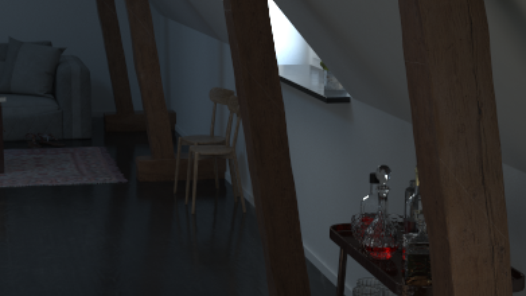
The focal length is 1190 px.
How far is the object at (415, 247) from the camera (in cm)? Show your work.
Opposite edges: (416, 210), (419, 285)
Actual size: about 21.3 cm
Size in the image = sqrt((419 - 416)^2 + (285 - 210)^2) = 75 px
Distance = focal length * actual size / size in the image = 1190 * 21.3 / 75 = 338.0 cm
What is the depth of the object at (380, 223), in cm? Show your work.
Opposite edges: (383, 164), (379, 261)
Actual size: about 29.5 cm
Size in the image = sqrt((383 - 379)^2 + (261 - 164)^2) = 97 px
Distance = focal length * actual size / size in the image = 1190 * 29.5 / 97 = 361.9 cm
